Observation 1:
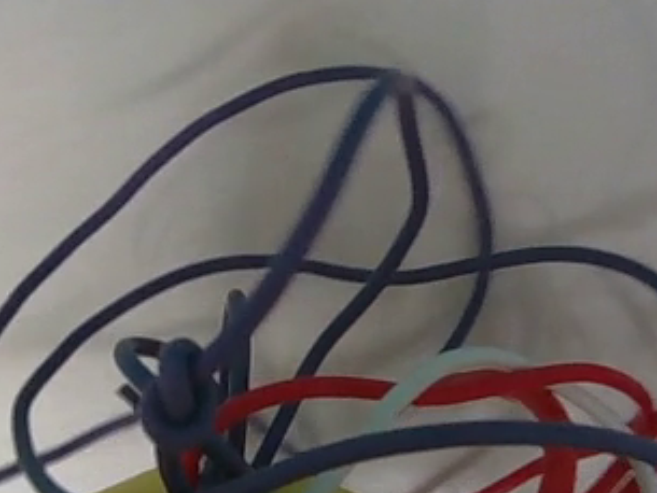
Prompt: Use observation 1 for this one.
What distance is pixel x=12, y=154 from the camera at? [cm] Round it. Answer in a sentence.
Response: The depth is 12 centimetres.

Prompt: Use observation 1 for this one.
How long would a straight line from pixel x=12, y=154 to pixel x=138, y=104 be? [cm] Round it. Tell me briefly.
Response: Looks like 2 centimetres.

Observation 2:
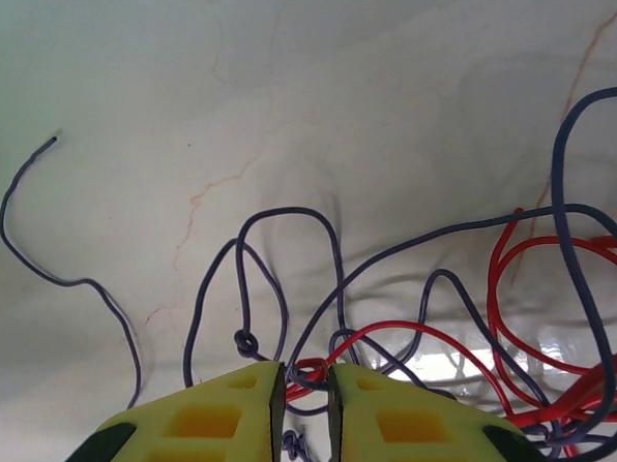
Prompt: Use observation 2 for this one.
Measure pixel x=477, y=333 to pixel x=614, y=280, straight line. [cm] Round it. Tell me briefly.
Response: About 4 centimetres apart.

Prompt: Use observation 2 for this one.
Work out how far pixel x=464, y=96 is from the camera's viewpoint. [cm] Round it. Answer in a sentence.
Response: It's 10 centimetres away.

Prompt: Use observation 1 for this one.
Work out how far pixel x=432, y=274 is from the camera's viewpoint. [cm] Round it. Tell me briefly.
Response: Roughly 12 centimetres from the viewpoint.

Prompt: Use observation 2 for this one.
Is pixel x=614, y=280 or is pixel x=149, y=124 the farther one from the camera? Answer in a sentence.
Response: Pixel x=149, y=124 sits farther back.

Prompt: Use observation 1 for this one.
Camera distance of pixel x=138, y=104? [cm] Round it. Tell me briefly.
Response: 12 centimetres.

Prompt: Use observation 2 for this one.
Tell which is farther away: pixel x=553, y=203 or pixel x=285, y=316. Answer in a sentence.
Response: Pixel x=285, y=316 is farther.

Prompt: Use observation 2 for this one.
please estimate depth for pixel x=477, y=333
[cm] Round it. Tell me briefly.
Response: Looks like 11 centimetres.

